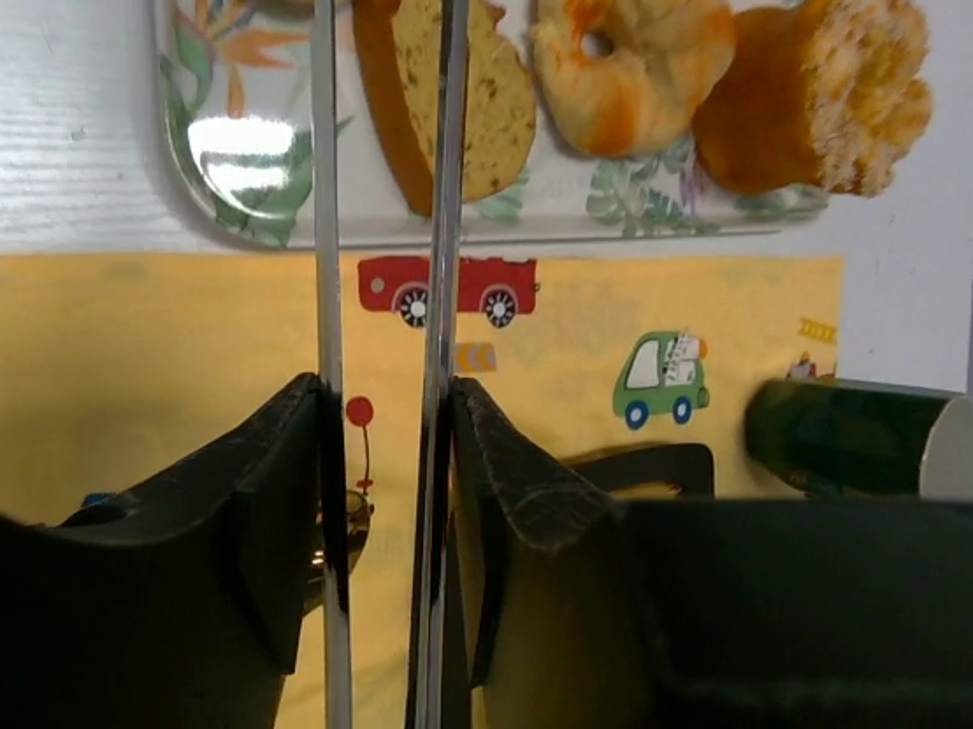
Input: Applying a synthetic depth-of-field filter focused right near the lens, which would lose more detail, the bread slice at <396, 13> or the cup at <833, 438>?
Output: the cup
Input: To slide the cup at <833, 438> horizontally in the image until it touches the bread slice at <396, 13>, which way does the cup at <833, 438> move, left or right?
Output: left
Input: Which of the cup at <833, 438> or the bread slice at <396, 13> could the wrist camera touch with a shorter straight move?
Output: the bread slice
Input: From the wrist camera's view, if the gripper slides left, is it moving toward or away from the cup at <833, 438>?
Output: away from
